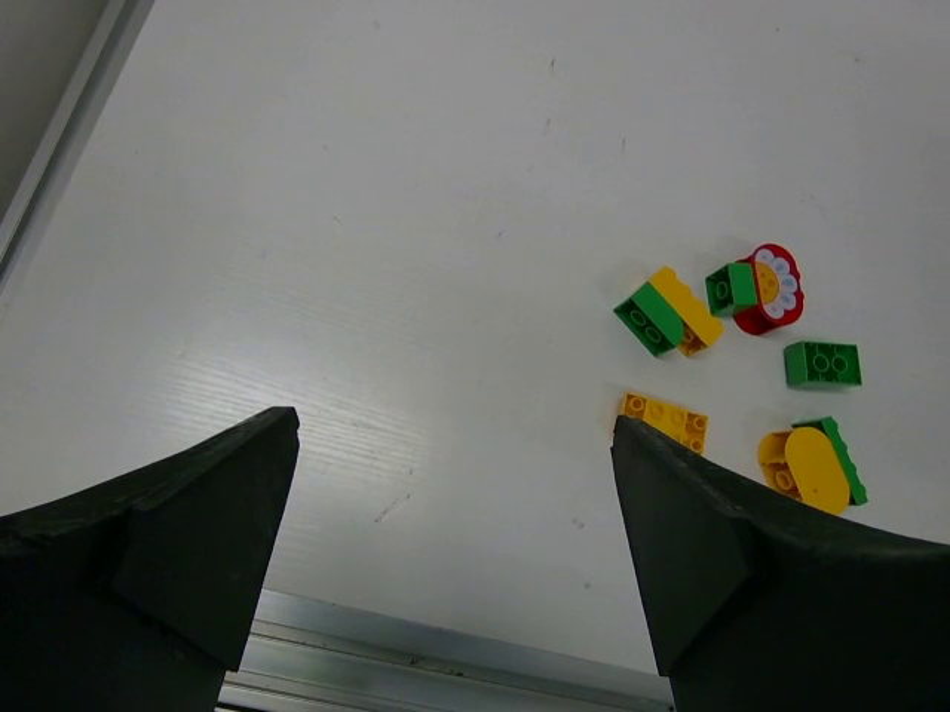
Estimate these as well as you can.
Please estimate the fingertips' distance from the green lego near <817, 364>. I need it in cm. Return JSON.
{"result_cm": 39.0}

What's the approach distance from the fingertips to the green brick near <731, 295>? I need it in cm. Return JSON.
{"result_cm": 22.5}

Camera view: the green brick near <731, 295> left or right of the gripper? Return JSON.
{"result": "right"}

